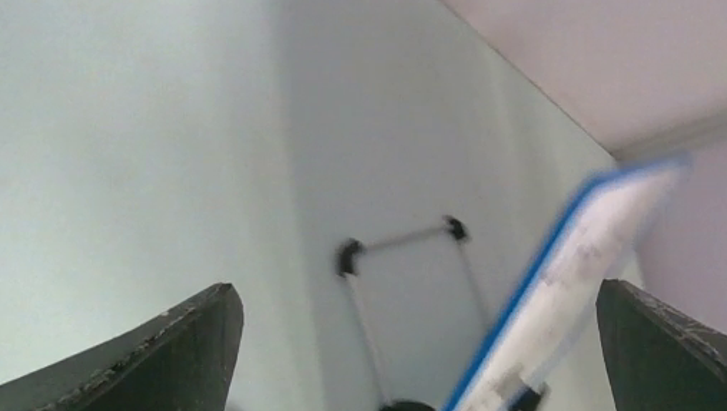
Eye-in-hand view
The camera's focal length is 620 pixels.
| depth at the spot at x=15, y=3 | 270 mm |
| farther target (the spot at x=377, y=52, the spot at x=680, y=225) | The spot at x=680, y=225 |
| the spot at x=577, y=350 vs the spot at x=268, y=387 nearer | The spot at x=268, y=387 |
| closer one (the spot at x=90, y=72, the spot at x=527, y=53) | The spot at x=90, y=72 |
